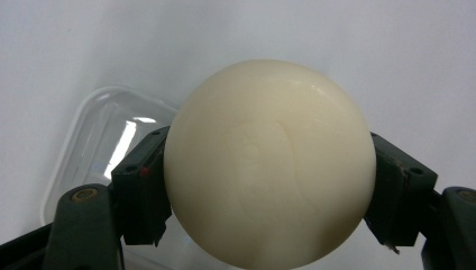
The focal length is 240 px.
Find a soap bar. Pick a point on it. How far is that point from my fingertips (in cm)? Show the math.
Where the fingertips would meet: at (258, 151), depth: about 11.4 cm
Soap bar: at (269, 160), depth: about 6.9 cm
Ahead = object depth - fingertip depth = 6.9 - 11.4 = -4.5 cm
Right of the fingertips: about -0.1 cm
Down from the fingertips: about 0.0 cm
Total distance = sqrt(ahead^2 + right^2 + down^2) = sqrt((-4.5)^2 + (-0.1)^2 + 0.0^2) = 4.5 cm
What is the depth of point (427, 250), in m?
0.067
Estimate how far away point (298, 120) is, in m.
0.068
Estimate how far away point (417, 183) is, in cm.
6.6
